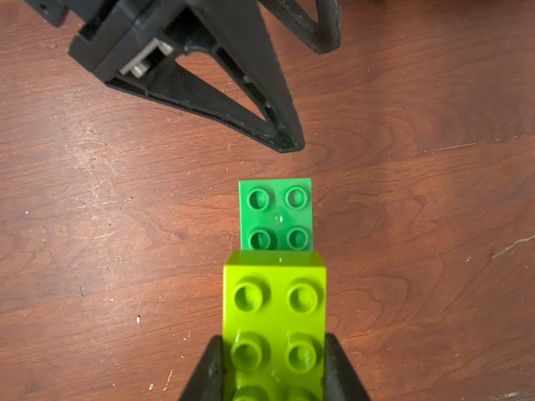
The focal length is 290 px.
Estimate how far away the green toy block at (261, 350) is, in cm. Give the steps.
Actual size ≈ 2.9 cm
Edge pixels: (224, 350), (323, 351)
Apparent size = sqrt((323 - 224)^2 + (351 - 350)^2) = 99 px
Depth = focal length * actual size / apparent size = 290 * 2.9 / 99 = 8.5 cm
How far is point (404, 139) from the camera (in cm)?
27.0
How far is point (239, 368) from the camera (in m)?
0.084
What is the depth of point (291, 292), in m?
0.085
